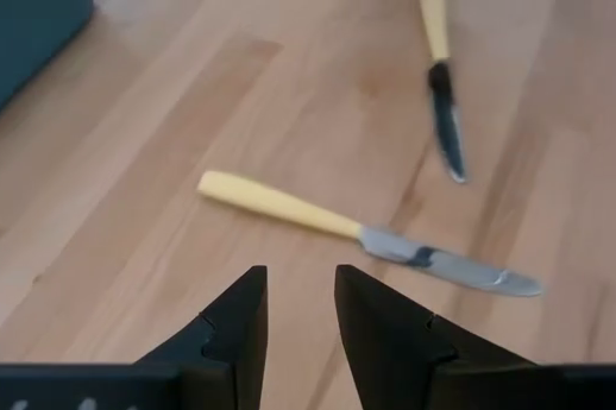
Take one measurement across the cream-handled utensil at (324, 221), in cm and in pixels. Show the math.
Physical size ≈ 21.5 cm
Edges: (201, 179), (534, 295)
Size in pixels = √((534 - 201)² + (295 - 179)²) = 353 px
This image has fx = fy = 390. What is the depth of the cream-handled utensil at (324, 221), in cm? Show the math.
Distance from the camera = focal length · physical size / size in pixels = 390 · 21.5 / 353 = 23.8 cm
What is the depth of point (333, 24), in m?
0.328
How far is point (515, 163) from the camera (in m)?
0.255
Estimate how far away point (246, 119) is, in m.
0.293
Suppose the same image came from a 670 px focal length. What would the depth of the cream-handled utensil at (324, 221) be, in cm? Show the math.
Distance from the camera = focal length · physical size / size in pixels = 670 · 21.5 / 353 = 40.8 cm
